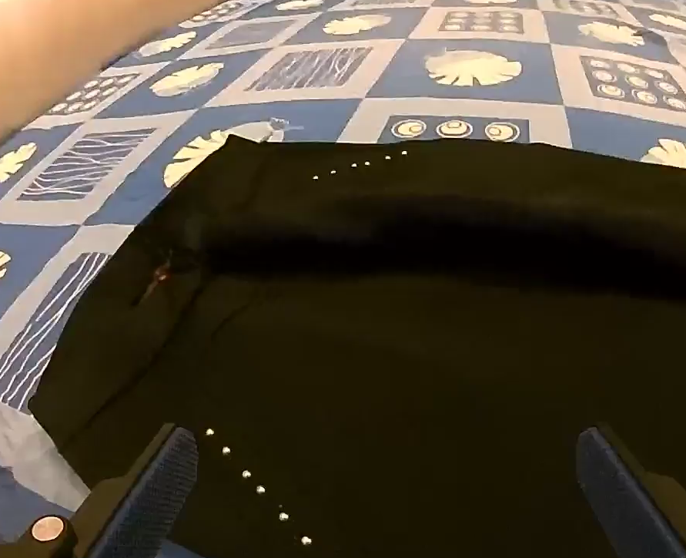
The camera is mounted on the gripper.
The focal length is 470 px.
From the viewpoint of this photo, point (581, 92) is 0.481 m away.
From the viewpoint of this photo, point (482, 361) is 0.234 m away.
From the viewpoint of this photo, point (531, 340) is 0.238 m away.
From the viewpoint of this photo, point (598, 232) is 0.250 m away.
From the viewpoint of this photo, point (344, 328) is 0.266 m away.
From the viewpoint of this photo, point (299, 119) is 0.508 m away.
